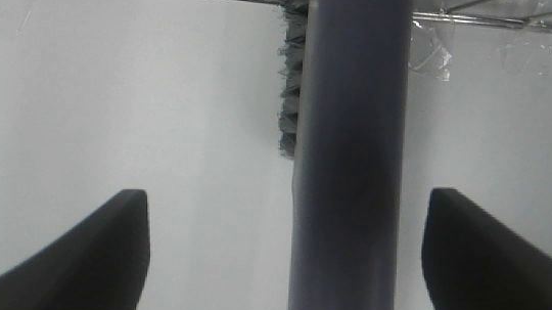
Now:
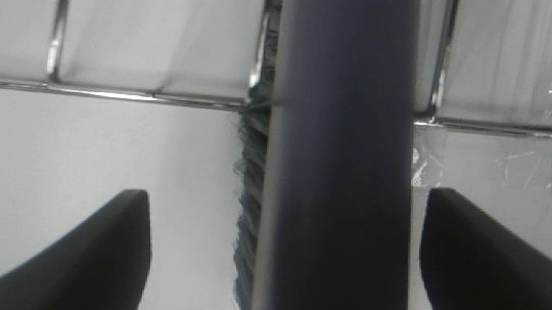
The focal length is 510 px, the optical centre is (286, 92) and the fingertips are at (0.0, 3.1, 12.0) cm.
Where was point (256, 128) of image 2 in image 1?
[295, 22]
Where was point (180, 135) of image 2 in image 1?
[236, 26]
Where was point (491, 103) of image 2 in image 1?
[494, 0]
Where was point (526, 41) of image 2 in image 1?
out of view
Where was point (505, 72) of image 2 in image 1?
out of view
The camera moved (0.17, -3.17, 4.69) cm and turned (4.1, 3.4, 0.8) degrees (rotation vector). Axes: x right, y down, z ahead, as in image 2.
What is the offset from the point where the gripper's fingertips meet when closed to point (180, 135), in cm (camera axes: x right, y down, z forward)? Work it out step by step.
In image 1: (236, 26)
Lens distortion: small
Without the rotation = (236, 26) rotated by (-4.1, -3.4, -0.8) degrees = (205, 63)
Shift in y = 63 - 135 = -72 px
Pixels from centre = 63 - 92 = -29 px
Depth = (focal length * move down - pixels from centre * move ahead) / shift = (510 * (-3.17) - (-29) * 4.69) / (-72) = (-1616.7 - (-136.01)) / (-72) = -1480.69 / (-72) = 20.6 cm
Right of the camera = (x - centre x) * depth / focal length = (180 - 286) * 20.6 / 510 = -4.3 cm
Down from the camera = (y - centre y) * depth / focal length = (135 - 92) * 20.6 / 510 = 1.7 cm
From the fingertips = (right, down, depth) - fingertips = (-4.3, 1.7, 20.6) - (0.0, 3.1, 12.0) = (-4.3, -1.4, 8.6) cm
Between the fingers? no
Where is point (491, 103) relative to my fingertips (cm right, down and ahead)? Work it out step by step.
In image 1: (494, 0)
Lens distortion: small
Without the rotation = (494, 0) rotated by (-4.1, -3.4, -0.8) degrees = (457, 36)
Shift in y = 36 - 103 = -67 px
Pixels from centre = 36 - 92 = -56 px
Depth = (focal length * move down - pixels from centre * move ahead) / shift = (510 * (-3.17) - (-56) * 4.69) / (-67) = (-1616.7 - (-262.64)) / (-67) = -1354.06 / (-67) = 20.2 cm
Right of the camera = (x - centre x) * depth / focal length = (491 - 286) * 20.2 / 510 = 8.1 cm
Down from the camera = (y - centre y) * depth / focal length = (103 - 92) * 20.2 / 510 = 0.4 cm
From the fingertips = (right, down, depth) - fingertips = (8.1, 0.4, 20.2) - (0.0, 3.1, 12.0) = (8.1, -2.7, 8.2) cm
Between the fingers? no
